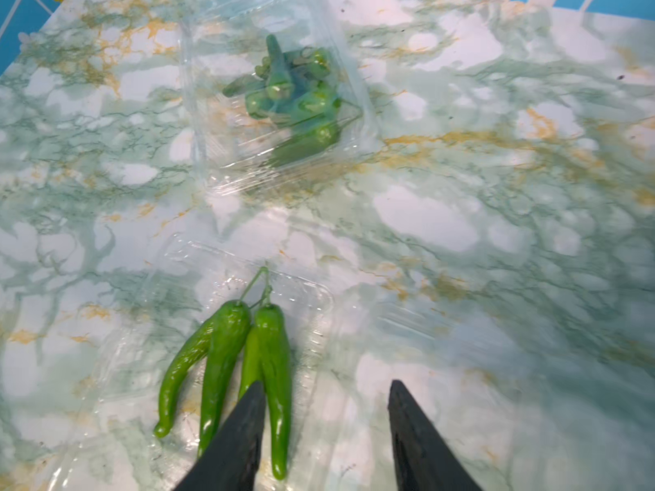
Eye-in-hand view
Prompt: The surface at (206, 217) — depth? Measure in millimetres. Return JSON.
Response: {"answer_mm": 250}

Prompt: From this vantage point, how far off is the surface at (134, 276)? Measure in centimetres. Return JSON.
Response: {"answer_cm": 23.9}

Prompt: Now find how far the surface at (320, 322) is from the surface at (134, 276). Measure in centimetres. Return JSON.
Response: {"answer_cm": 17.1}

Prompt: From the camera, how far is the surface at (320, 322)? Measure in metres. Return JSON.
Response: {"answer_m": 0.213}

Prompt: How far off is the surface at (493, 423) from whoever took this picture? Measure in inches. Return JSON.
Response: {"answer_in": 7.3}

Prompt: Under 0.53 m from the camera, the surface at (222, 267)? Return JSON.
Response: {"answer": true}

